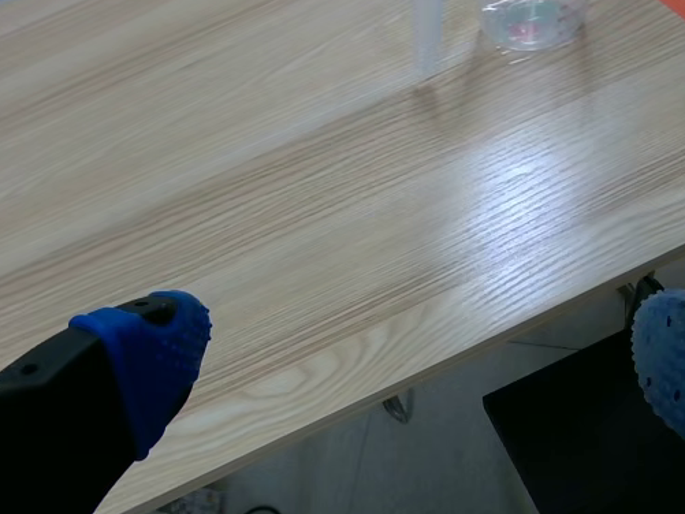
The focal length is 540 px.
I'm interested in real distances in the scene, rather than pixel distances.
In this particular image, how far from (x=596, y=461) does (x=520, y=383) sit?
0.09 metres

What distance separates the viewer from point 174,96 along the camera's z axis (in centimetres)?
46.4

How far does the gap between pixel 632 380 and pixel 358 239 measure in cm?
30.8

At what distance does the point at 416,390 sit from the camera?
1017mm

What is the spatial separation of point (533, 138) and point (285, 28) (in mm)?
246

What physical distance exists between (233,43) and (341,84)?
12.4 cm

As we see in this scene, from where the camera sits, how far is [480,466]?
0.91 metres

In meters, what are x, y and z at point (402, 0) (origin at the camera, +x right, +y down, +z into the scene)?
(0.050, -0.211, 0.454)

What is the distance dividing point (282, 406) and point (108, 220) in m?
0.21

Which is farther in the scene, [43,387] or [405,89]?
[405,89]

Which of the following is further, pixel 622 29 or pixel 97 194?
pixel 97 194

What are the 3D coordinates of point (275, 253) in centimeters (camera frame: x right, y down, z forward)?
(-4.3, -0.2, 35.1)

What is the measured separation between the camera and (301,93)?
0.43m

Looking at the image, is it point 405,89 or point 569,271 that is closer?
point 569,271

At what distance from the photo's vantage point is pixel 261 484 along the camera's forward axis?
1.00 m

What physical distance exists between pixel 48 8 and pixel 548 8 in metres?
0.51

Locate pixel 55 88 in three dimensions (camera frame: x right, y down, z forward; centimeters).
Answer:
(-26.1, -15.3, 51.5)

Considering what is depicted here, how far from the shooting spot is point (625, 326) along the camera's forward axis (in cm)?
96.7

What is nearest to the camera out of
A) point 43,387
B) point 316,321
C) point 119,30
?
point 43,387

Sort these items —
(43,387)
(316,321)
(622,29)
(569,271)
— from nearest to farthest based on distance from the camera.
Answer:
(43,387)
(569,271)
(316,321)
(622,29)

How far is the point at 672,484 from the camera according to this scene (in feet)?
1.35

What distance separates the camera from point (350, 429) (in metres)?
1.01

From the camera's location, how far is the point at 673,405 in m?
0.09
